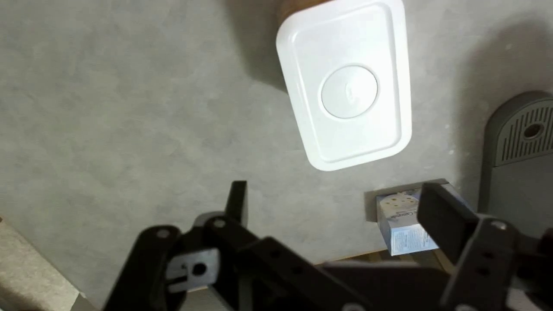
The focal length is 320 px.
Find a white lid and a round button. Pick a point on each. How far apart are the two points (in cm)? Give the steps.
White lid: pixel (342, 38), depth ≈ 26.0 cm
Round button: pixel (350, 87), depth ≈ 28.5 cm
Gap across the image ≈ 3.7 cm
Depth gap = 28.5 - 26.0 = 2.5 cm
Straight-line distance = √(gap across the image² + depth gap²) = √(3.7² + 2.5²) = 4.5 cm
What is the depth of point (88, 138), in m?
0.487
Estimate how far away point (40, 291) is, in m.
1.899
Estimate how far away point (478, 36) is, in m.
0.424
